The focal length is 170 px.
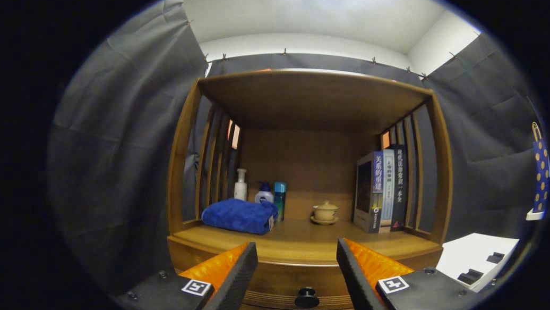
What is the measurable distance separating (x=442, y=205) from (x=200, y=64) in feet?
6.474

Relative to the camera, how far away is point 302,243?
33.2 centimetres

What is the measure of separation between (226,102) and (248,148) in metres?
0.305

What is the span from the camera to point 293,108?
523 millimetres

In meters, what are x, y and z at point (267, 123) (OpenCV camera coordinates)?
(-0.032, -0.145, 0.681)

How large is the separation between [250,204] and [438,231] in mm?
512

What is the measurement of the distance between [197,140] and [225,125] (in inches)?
34.97

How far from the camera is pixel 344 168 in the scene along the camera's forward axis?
678 millimetres

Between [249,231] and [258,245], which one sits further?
[249,231]

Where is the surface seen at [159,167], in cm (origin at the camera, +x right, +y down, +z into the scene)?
(-74.2, 6.6, 93.2)

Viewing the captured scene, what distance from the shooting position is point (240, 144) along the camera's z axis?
28.76 inches

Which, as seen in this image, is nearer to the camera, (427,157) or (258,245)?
(258,245)

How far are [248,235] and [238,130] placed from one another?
48.2 cm

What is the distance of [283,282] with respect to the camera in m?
0.223

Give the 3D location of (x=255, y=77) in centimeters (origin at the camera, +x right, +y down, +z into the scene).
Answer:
(-5.1, -20.6, 36.4)

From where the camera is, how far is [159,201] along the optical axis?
87.9 centimetres

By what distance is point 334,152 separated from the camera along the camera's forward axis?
69.8cm

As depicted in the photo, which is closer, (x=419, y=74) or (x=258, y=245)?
(x=258, y=245)

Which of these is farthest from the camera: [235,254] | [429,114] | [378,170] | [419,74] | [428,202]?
[419,74]

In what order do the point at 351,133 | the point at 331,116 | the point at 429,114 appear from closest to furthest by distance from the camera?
1. the point at 429,114
2. the point at 331,116
3. the point at 351,133

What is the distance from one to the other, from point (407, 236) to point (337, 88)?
0.467m

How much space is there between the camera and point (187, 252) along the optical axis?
26.6cm

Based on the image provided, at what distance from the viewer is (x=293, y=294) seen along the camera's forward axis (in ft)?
0.698
